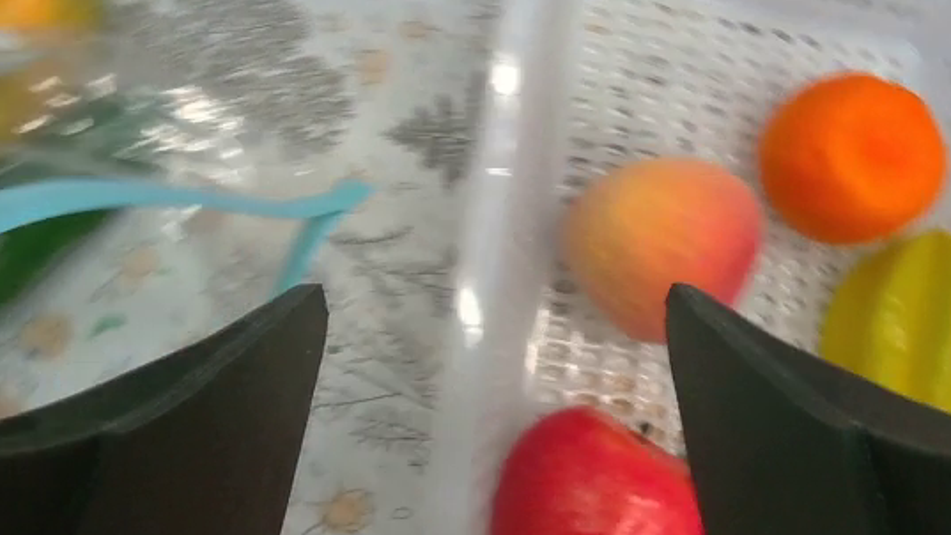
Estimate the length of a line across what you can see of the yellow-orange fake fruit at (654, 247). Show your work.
True size ≈ 7.5 cm
Edge pixels: (584, 288), (751, 191)
Size in pixels = sqrt((751 - 584)^2 + (288 - 191)^2) = 193 px
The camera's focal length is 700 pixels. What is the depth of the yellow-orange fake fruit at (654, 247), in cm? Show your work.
Depth = focal length * true size / size in pixels = 700 * 7.5 / 193 = 27.2 cm
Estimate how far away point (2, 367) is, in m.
0.268
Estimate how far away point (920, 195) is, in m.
0.278
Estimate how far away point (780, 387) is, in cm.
8.9
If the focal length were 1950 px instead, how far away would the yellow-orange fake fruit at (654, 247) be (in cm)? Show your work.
Depth = focal length * true size / size in pixels = 1950 * 7.5 / 193 = 75.8 cm
